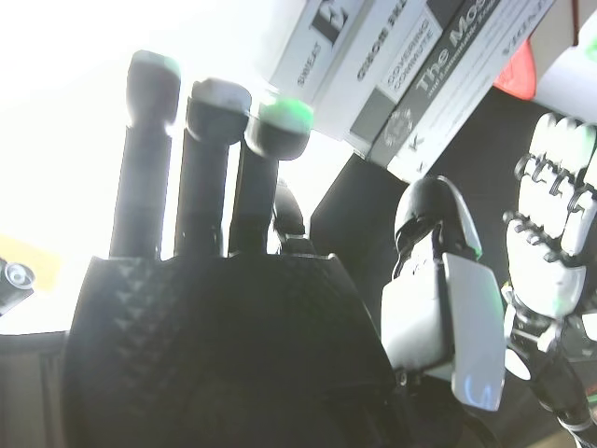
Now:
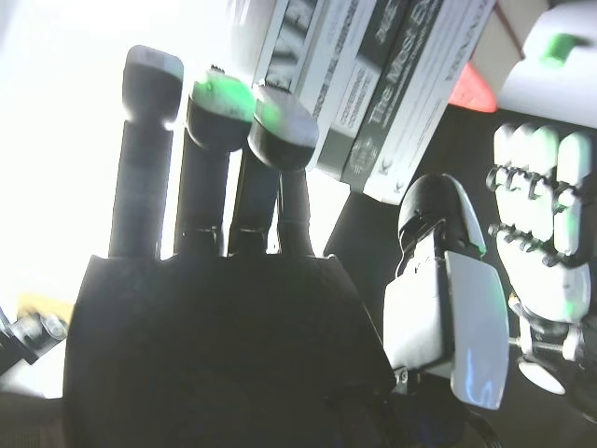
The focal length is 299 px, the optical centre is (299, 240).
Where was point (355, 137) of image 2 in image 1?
[398, 103]
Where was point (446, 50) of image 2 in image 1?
[514, 18]
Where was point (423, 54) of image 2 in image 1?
[492, 17]
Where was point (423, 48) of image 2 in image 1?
[493, 8]
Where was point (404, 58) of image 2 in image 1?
[472, 18]
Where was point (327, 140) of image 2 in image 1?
[368, 104]
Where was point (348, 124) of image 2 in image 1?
[395, 86]
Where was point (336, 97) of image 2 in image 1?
[391, 49]
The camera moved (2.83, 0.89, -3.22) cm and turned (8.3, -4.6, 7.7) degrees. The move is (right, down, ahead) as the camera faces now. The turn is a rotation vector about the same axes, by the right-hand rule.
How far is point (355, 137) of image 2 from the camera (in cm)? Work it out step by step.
Match in image 1: (398, 103)
Lens distortion: small
Without the rotation = (398, 103) rotated by (-8.3, 4.6, -7.7) degrees = (403, 137)
Shift in x = 403 - 355 = 48 px
Pixels from centre = 403 - 299 = 104 px
Depth = (focal length · move right - pixels from centre · move ahead) / shift = (299 · 2.83 - 104 · (-3.22)) / 48 = (846.17 - (-334.88)) / 48 = 1181.05 / 48 = 24.6 cm
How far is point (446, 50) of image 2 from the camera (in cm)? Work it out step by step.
Match in image 1: (514, 18)
Lens distortion: too large to triangulate
Depth by eye ≈ 25.5 cm
